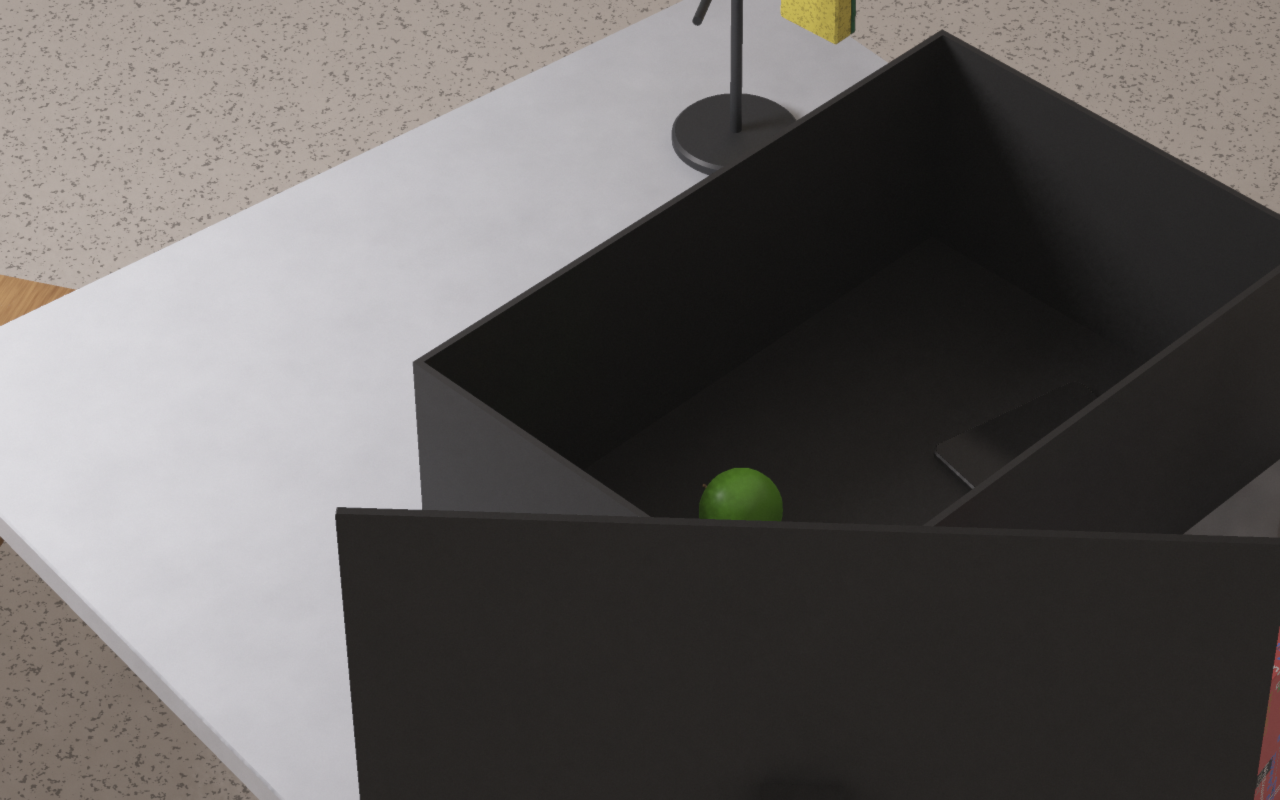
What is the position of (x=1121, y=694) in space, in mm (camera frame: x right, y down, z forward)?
(301, 184, 2307)

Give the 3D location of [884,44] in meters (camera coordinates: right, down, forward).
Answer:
(0.299, -0.435, 4.513)

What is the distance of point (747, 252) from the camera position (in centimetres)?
303.6

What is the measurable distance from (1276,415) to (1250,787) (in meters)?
0.673

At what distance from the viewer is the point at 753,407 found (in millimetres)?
3069

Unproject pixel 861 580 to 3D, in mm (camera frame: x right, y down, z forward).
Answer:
(135, 110, 2254)

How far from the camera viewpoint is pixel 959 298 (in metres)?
3.173

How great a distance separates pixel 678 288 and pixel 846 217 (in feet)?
0.676

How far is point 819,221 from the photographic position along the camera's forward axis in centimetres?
309.3

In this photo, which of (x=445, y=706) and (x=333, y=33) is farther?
(x=333, y=33)

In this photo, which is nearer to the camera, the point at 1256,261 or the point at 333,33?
the point at 1256,261

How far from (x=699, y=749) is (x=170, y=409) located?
0.863 metres

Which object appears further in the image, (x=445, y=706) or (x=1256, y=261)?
(x=1256, y=261)

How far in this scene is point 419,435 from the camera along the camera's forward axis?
2.832 m

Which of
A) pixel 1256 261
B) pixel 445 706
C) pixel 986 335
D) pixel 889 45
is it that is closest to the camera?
pixel 445 706

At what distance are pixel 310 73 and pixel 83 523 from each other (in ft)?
5.197

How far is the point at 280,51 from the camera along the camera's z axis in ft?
14.808

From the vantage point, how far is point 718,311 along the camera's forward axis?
3.046 metres

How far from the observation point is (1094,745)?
2339mm

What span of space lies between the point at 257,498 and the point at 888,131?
61.3 centimetres

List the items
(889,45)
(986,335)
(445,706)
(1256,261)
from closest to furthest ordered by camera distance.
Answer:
1. (445,706)
2. (1256,261)
3. (986,335)
4. (889,45)

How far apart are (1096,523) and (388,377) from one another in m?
0.636

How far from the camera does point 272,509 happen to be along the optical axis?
9.796ft
